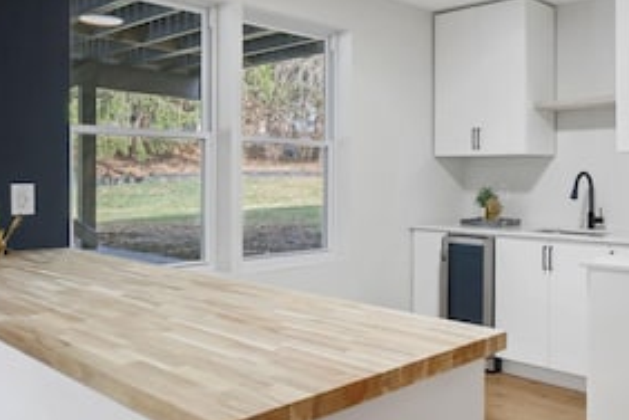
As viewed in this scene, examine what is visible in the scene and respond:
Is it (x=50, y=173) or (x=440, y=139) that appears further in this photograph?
(x=440, y=139)

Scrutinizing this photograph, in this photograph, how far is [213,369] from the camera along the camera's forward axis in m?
1.09

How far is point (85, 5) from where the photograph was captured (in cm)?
331

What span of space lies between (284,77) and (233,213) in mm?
981

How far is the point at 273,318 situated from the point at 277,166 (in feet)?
8.56

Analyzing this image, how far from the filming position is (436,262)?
4.30 meters

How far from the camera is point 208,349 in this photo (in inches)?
47.9

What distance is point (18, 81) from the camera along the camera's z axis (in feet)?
9.72

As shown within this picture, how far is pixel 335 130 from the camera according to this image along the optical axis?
419 centimetres

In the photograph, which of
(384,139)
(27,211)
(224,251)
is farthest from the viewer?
(384,139)

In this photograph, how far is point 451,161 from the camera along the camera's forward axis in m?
4.80

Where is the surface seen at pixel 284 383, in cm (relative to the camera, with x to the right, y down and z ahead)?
(-4, 26, 99)

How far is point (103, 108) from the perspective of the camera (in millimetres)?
3378

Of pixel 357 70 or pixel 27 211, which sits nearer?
pixel 27 211

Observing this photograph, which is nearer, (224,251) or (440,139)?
(224,251)

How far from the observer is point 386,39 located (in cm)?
431

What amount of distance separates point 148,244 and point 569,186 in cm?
275

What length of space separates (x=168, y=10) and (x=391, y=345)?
292cm

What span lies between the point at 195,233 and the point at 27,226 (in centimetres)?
93

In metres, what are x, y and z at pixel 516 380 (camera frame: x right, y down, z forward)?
(1.32, 1.11, 3.97)

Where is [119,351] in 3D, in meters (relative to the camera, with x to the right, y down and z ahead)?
(-0.33, 0.25, 1.22)

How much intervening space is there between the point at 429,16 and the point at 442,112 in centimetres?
73

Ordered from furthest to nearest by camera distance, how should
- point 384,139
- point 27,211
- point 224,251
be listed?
1. point 384,139
2. point 224,251
3. point 27,211
